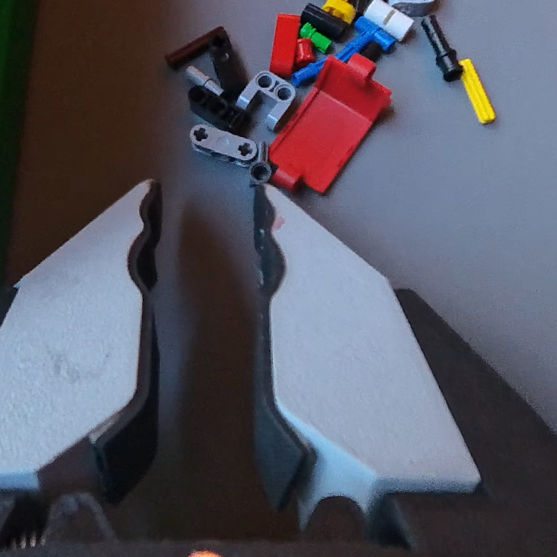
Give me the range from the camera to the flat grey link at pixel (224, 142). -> 0.165 m, roughly.
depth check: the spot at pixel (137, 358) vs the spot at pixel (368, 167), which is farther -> That would be the spot at pixel (368, 167).
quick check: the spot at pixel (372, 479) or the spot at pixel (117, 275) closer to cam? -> The nearer one is the spot at pixel (372, 479).
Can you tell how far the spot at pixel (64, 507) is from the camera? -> About 0.059 m.
